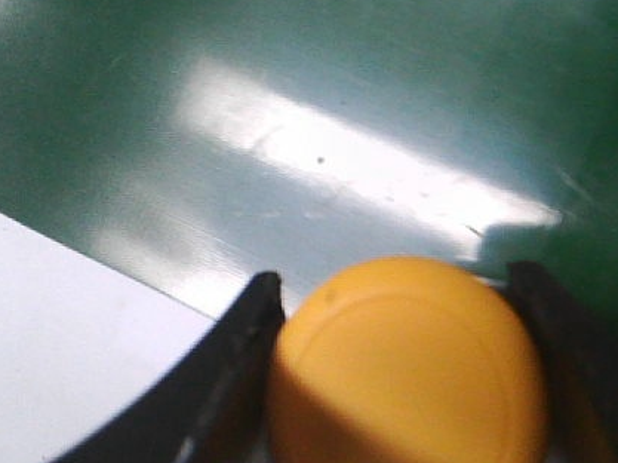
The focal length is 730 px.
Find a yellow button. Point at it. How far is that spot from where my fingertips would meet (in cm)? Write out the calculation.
Where the fingertips would meet: at (408, 327), depth: about 11.7 cm
Yellow button: at (409, 389), depth: about 8.6 cm
Ahead = object depth - fingertip depth = 8.6 - 11.7 = -3.1 cm
Right of the fingertips: about -0.1 cm
Down from the fingertips: about -0.1 cm
Total distance = sqrt(ahead^2 + right^2 + down^2) = sqrt((-3.1)^2 + (-0.1)^2 + (-0.1)^2) = 3.1 cm
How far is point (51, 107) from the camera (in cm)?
25.6
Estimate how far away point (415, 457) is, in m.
0.083
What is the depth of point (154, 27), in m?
0.251
